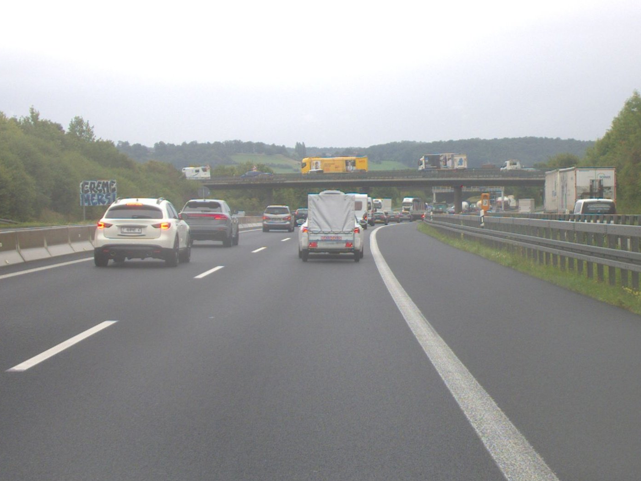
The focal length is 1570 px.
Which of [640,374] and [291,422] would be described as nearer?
[291,422]

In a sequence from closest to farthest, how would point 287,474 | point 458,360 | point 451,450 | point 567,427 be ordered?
point 287,474 → point 451,450 → point 567,427 → point 458,360

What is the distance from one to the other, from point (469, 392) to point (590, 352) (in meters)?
3.82

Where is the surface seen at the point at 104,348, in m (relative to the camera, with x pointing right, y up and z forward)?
(-2.28, -1.13, 16.59)

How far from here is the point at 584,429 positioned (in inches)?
425

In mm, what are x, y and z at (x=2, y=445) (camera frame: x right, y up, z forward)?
(-2004, -1284, 9930)

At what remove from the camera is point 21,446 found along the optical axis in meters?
9.80

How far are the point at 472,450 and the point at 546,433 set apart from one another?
36.8 inches

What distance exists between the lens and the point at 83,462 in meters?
9.38

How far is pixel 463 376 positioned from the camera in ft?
45.8

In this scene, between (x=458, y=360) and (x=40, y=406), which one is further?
(x=458, y=360)

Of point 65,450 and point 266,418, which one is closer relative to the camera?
point 65,450

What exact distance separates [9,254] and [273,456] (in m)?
27.2

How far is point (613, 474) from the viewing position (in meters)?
8.86

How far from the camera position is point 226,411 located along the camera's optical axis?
11.6 meters

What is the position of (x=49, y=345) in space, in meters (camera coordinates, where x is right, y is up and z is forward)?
(-2.94, -1.13, 17.08)

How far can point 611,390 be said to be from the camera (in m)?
12.9

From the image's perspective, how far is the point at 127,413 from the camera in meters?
11.4

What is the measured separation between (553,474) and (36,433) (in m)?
3.54

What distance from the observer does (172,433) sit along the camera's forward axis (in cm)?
1053

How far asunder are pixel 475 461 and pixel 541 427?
5.98 ft

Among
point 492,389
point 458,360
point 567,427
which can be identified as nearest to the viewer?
point 567,427

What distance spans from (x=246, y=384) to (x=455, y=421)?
2853mm
